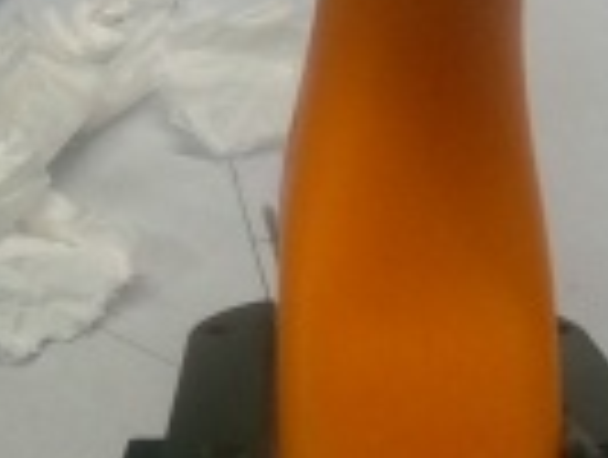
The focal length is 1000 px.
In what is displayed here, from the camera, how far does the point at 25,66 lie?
0.307 meters

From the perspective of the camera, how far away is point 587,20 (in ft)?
0.977

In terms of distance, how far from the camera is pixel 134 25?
34.2cm

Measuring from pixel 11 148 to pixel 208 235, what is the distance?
65 mm

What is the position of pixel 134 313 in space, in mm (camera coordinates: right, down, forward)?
(-44, 22, 259)

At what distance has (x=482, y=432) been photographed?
76mm

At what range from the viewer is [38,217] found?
0.290 metres

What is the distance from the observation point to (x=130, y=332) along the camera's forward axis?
0.835ft

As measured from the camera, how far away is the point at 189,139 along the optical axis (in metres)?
0.305

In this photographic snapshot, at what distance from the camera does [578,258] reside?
9.20 inches

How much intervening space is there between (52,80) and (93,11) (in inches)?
1.88

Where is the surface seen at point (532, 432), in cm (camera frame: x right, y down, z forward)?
(1.8, 1.6, 7.6)

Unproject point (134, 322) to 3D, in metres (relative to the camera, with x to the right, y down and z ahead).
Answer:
(-0.044, 0.025, 0.256)

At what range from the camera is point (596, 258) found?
232 millimetres
